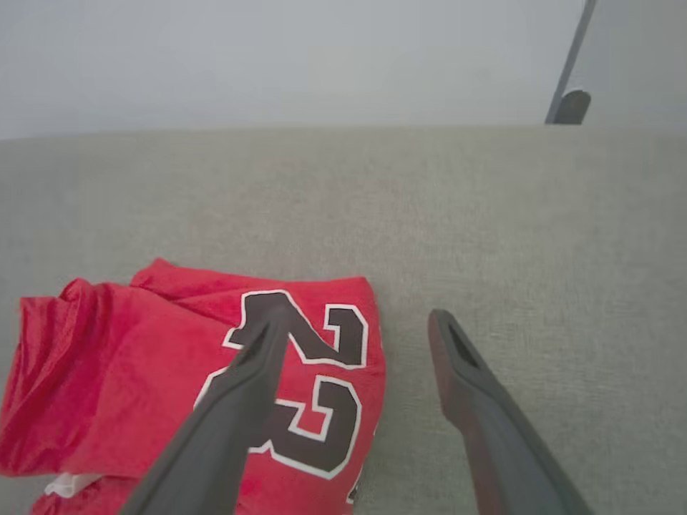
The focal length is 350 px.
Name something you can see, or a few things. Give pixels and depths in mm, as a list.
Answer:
- garment [132,371]: 204 mm

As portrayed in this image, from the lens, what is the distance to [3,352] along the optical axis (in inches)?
10.71

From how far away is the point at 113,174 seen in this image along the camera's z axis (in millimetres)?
389

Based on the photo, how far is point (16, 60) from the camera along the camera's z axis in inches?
22.49

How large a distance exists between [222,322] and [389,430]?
0.388 feet

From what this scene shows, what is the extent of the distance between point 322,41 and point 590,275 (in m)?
0.437

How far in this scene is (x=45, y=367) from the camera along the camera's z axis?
208 mm

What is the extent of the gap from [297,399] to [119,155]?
38.7cm

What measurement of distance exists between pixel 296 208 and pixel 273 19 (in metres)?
0.319

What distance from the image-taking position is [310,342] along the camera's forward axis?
7.56 inches

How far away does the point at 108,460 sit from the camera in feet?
0.597

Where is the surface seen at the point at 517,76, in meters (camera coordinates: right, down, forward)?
(0.238, -0.250, 0.475)

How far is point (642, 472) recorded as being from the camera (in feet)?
0.591

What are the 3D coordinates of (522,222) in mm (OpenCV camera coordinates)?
(142, -28, 279)

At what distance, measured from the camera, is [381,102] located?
0.538m

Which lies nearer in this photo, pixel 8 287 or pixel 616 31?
pixel 8 287

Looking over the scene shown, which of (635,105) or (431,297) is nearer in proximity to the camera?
(431,297)

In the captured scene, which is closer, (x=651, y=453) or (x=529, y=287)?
(x=651, y=453)
